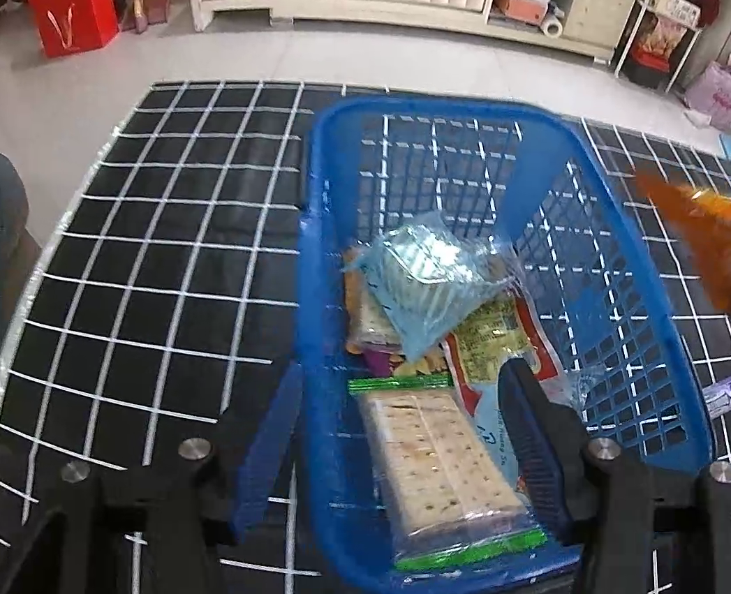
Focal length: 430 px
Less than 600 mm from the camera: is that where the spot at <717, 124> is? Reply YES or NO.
NO
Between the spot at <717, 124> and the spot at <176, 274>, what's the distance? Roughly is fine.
2066 mm
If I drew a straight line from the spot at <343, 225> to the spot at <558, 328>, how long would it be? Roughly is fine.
165 mm
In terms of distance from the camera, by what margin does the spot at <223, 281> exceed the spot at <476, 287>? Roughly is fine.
64 mm
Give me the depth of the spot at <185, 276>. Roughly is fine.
316 mm
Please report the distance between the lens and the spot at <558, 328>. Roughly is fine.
268 mm
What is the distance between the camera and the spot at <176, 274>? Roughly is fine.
316 mm
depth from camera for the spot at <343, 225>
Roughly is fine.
297 mm
